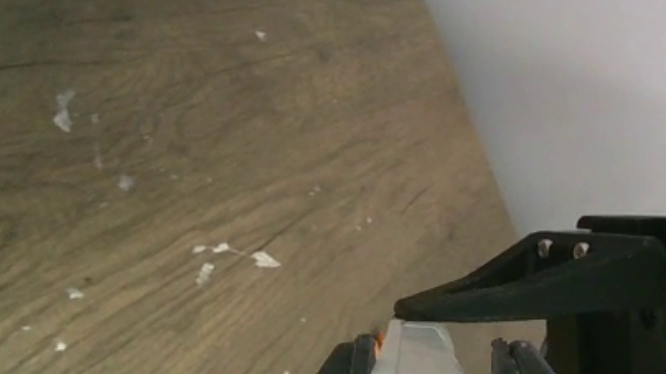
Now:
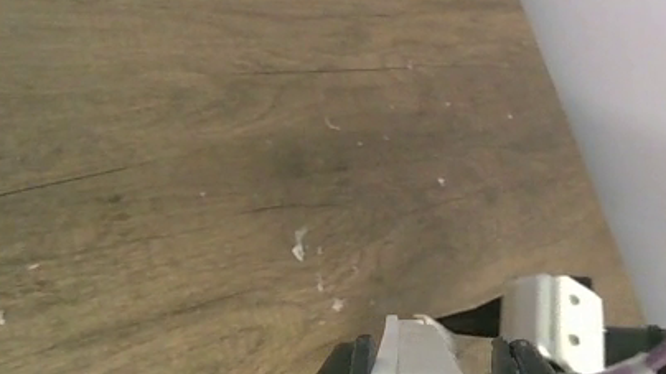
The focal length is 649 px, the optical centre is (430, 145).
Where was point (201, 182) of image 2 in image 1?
out of view
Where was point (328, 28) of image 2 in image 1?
out of view
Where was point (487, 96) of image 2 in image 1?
out of view
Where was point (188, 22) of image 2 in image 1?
out of view
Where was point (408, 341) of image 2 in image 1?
on the gripper
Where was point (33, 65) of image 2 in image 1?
out of view
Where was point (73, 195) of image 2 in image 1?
out of view
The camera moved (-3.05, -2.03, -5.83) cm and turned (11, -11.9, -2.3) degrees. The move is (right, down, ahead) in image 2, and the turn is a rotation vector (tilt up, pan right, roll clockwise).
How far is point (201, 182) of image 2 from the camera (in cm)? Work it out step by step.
In image 1: out of view, so can't triangulate
Depth by eye ~ 36.3 cm
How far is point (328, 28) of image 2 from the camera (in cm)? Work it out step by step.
In image 1: out of view, so can't triangulate
Depth by eye ~ 50.4 cm
